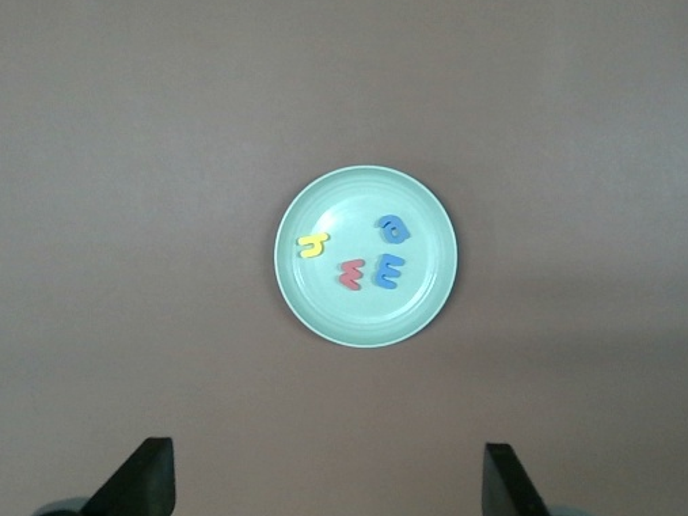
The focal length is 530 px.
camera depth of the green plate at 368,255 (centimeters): 60
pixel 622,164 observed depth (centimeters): 58
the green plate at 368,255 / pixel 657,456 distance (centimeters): 42
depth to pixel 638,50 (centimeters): 57
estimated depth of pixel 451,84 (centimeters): 59
